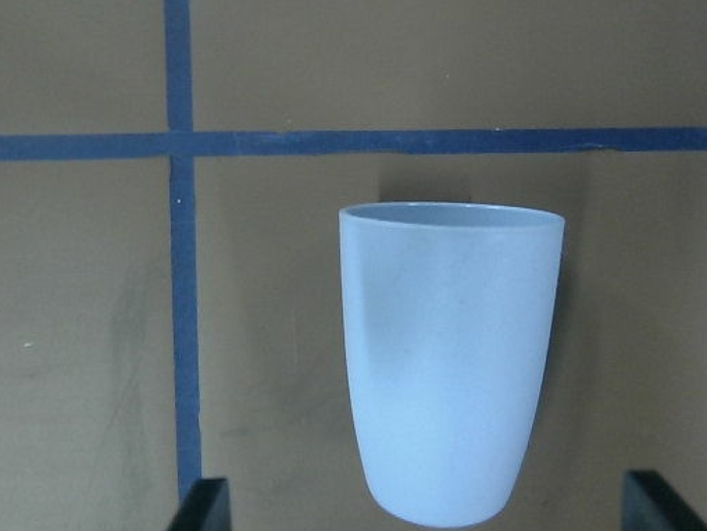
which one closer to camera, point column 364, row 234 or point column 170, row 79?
point column 364, row 234
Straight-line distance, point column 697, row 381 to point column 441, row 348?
14.5 centimeters
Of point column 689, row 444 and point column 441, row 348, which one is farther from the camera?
point column 689, row 444
